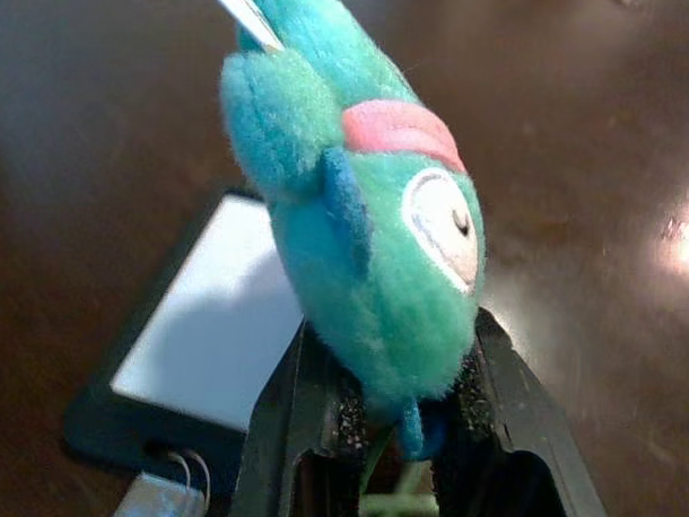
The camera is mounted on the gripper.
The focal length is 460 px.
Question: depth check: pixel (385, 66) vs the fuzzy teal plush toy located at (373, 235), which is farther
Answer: pixel (385, 66)

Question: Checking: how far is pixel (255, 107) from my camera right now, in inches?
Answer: 3 inches

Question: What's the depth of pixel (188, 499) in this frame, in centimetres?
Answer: 10 centimetres

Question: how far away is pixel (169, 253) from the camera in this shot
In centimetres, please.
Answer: 14 centimetres

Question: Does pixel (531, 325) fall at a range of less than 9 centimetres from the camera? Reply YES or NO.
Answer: NO

